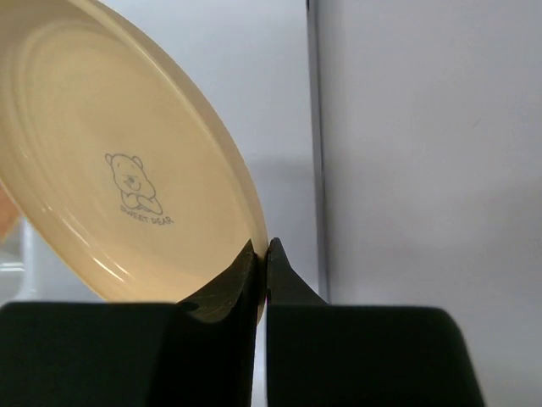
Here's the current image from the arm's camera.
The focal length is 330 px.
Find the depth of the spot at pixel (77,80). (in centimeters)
15
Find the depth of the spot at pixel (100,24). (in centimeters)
13
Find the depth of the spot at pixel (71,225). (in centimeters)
21
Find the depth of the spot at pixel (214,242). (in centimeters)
17
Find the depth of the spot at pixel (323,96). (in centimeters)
50
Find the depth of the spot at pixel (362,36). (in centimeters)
37
